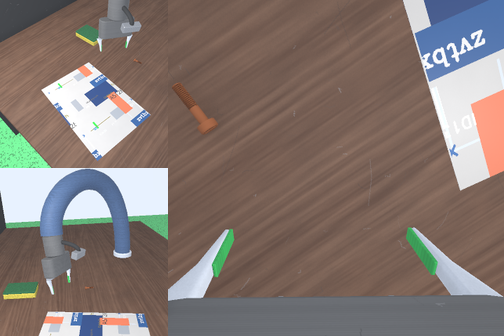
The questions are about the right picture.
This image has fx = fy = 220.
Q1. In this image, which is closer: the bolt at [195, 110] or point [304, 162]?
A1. the bolt at [195, 110]

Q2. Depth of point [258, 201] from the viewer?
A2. 14.1 cm

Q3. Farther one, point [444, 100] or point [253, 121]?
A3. point [444, 100]

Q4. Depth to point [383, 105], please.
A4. 14.9 cm

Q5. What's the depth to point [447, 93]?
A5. 15.8 cm

